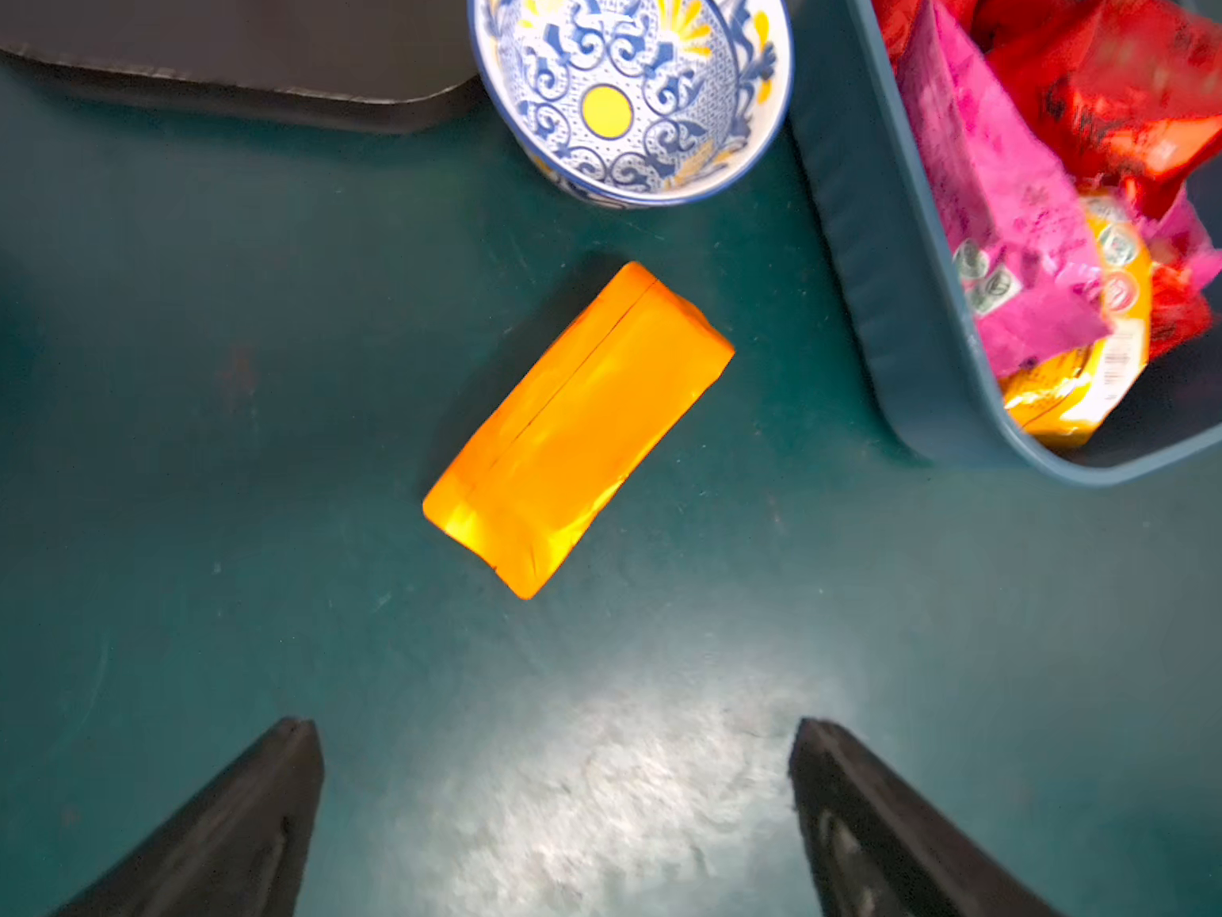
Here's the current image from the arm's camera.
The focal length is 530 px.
If the blue storage box at 933,412 were slid sideways to the nearer side edge of the photo, which edge would it reach, right or left? -> Right
If the robot was trying to centre the blue storage box at 933,412, did its aim overshoot to the right? -> No
